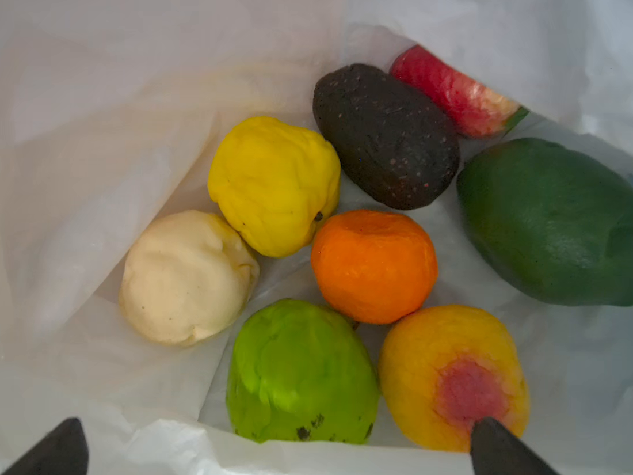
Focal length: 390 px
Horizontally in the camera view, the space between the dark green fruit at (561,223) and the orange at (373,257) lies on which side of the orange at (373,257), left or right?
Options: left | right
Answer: right
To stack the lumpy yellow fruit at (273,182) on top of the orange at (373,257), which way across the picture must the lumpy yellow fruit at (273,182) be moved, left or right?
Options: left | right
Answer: right
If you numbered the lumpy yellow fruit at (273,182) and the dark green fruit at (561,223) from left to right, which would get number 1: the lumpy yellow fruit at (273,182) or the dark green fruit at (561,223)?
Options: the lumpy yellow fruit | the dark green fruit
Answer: the lumpy yellow fruit
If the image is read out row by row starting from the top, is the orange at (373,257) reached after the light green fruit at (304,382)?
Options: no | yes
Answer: no
